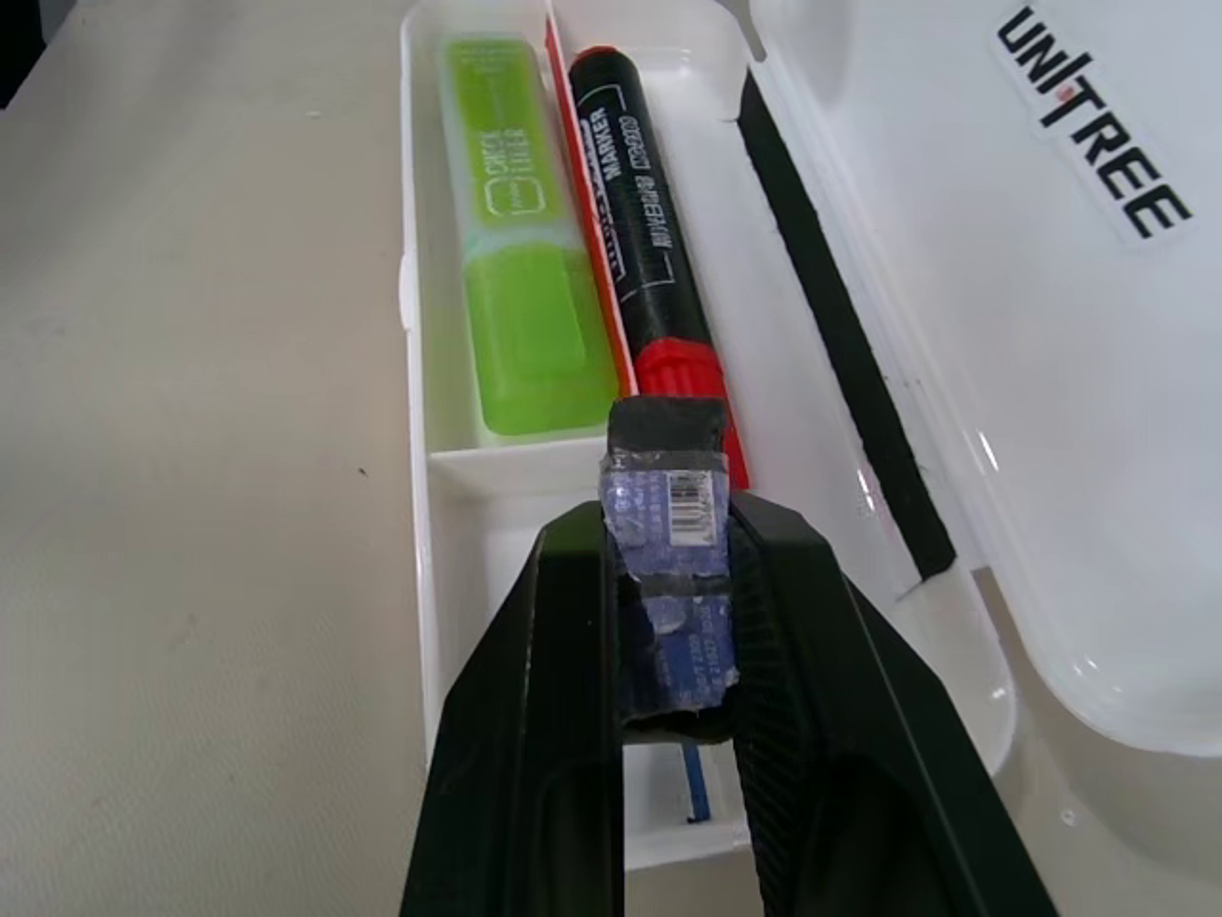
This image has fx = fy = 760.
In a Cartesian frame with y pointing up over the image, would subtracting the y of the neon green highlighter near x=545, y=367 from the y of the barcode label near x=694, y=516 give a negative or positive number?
Negative.
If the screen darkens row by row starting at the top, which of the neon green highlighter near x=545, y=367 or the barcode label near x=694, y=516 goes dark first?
The neon green highlighter.
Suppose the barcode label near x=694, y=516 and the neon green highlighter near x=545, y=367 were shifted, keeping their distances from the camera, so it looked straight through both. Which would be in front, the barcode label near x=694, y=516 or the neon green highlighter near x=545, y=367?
The barcode label.
